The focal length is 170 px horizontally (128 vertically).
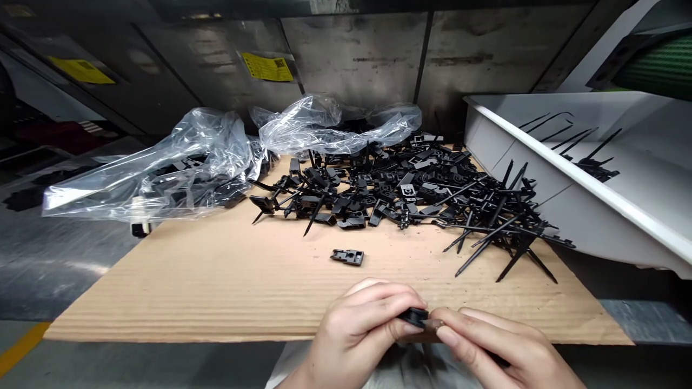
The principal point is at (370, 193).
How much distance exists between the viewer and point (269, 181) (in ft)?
1.114

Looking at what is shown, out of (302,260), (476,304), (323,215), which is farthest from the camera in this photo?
(323,215)

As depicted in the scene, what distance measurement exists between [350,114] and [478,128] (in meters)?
0.290

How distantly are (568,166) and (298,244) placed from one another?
13.24 inches

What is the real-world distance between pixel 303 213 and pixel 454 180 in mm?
250

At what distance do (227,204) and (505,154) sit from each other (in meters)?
0.471

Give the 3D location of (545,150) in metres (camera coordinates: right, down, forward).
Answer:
(0.210, -0.069, 0.206)

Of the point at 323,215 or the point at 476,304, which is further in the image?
the point at 323,215

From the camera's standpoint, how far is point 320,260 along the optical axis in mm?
215

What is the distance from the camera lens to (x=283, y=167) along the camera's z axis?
0.371 metres

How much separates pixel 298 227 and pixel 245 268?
0.084 m

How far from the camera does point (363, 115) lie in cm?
42.2

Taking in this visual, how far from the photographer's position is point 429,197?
0.262 m

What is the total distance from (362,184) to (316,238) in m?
0.120

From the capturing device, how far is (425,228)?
24.4 centimetres

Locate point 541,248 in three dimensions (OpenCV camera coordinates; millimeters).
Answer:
(220, 93, 220)

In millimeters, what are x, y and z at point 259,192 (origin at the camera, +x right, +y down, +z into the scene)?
(-200, -4, 311)

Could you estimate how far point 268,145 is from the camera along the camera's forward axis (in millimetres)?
272

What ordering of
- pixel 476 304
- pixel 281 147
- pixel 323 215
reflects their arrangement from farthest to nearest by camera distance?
pixel 281 147
pixel 323 215
pixel 476 304

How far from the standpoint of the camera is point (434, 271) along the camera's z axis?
200 mm

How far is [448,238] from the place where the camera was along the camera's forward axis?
232 millimetres

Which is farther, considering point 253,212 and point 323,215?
point 253,212
